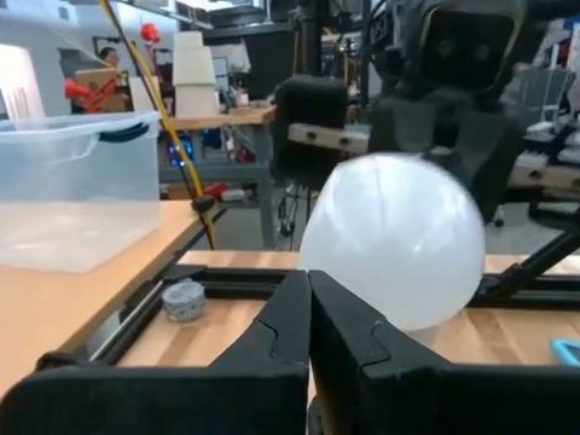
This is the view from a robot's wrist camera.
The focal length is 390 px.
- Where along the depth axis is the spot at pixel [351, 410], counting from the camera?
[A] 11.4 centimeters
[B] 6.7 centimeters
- [B] 6.7 centimeters
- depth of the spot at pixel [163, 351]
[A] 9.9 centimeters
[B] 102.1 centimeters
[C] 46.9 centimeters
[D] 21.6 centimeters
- [C] 46.9 centimeters
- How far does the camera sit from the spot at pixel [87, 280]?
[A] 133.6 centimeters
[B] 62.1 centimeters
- [B] 62.1 centimeters
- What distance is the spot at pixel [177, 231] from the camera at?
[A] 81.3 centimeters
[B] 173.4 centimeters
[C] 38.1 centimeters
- [A] 81.3 centimeters
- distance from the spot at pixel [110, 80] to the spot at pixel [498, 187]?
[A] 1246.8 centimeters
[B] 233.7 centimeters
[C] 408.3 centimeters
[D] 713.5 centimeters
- [B] 233.7 centimeters
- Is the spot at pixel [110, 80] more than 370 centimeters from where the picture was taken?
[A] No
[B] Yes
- [A] No
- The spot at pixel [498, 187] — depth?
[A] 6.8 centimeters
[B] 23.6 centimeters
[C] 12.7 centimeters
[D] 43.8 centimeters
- [B] 23.6 centimeters
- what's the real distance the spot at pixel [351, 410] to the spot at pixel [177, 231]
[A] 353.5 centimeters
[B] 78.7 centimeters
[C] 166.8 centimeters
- [B] 78.7 centimeters
